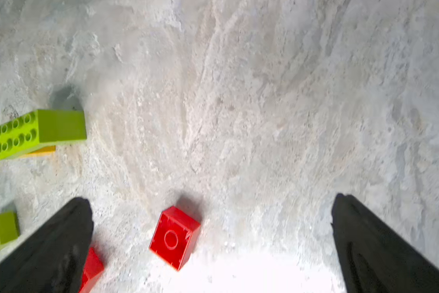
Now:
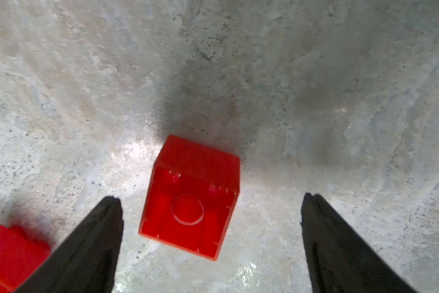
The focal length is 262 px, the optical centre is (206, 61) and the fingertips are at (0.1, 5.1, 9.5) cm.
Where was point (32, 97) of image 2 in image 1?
[121, 176]
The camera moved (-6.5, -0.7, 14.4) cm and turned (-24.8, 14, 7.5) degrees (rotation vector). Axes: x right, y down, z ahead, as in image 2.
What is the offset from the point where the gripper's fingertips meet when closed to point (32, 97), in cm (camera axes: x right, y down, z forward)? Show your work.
Same point in image 1: (121, 176)
Lens distortion: small, but non-square pixels can throw off triangulation
Depth: about 11.7 cm
Right of the camera = (x - centre x) * depth / focal length = (32 - 206) * 11.7 / 262 = -7.8 cm
Down from the camera = (y - centre y) * depth / focal length = (97 - 61) * 11.7 / 262 = 1.6 cm
Offset = (right, down, depth) - fingertips = (-7.8, 1.6, 11.7) - (0.1, 5.1, 9.5) = (-7.9, -3.5, 2.2) cm
Between the fingers? no
